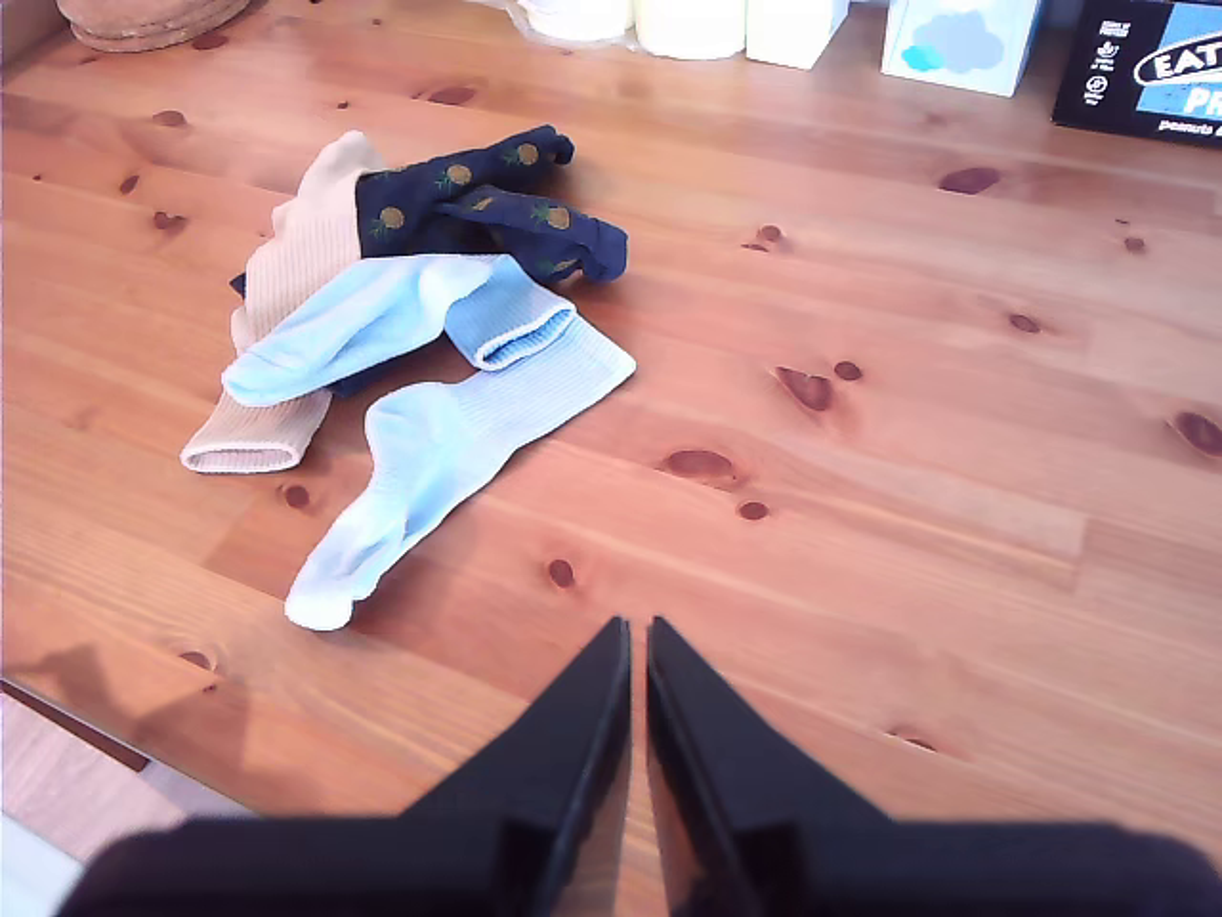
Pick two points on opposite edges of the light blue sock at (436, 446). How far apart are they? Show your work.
Real span: about 20.8 cm
Edges: (303, 563), (582, 319)
Span in the image = sqrt((582 - 303)^2 + (563 - 319)^2) = 371 px
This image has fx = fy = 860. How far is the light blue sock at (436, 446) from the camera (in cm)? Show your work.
Distance from the camera = focal length * real span / span in the image = 860 * 20.8 / 371 = 48.2 cm
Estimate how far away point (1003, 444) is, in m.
0.445
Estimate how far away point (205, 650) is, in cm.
41.9
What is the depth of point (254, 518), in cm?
46.4
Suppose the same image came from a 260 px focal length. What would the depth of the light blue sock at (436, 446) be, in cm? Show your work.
Distance from the camera = focal length * real span / span in the image = 260 * 20.8 / 371 = 14.6 cm
